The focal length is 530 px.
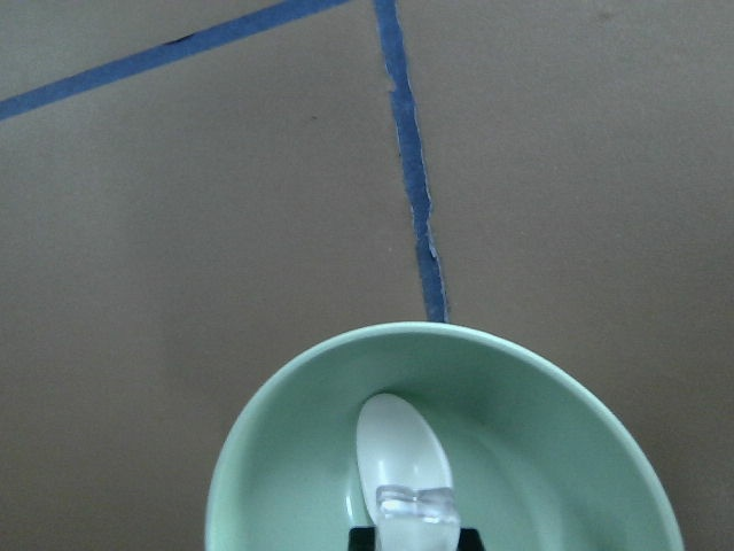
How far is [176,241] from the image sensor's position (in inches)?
9.50

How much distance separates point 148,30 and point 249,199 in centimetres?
9.9

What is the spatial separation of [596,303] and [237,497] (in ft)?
0.46

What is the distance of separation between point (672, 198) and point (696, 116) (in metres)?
0.03

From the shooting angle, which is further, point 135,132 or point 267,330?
point 135,132

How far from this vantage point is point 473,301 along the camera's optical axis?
0.668 feet

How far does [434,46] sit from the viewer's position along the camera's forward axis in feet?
0.69

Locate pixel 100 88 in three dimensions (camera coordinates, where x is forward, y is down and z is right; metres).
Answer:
(0.257, -0.090, -0.130)

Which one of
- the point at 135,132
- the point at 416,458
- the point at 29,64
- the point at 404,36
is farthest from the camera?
the point at 29,64

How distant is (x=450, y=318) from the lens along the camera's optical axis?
20.6 centimetres

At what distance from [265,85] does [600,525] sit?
0.686 ft

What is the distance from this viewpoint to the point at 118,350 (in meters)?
0.25

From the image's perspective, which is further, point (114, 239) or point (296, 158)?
point (114, 239)

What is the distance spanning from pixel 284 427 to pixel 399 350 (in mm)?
48

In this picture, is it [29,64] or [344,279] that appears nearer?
[344,279]

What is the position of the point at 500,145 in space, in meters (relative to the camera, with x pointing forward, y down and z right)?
(0.203, -0.049, 0.051)

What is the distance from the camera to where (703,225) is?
18.4 centimetres

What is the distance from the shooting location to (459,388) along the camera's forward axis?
18.3 centimetres

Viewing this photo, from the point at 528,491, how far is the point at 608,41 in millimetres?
166

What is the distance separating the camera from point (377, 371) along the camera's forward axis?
0.18 meters

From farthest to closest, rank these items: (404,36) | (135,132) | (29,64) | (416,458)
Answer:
(29,64) > (135,132) > (404,36) > (416,458)

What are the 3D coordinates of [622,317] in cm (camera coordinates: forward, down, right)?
(18.9, 1.6, 9.1)

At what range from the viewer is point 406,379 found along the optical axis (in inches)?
7.38
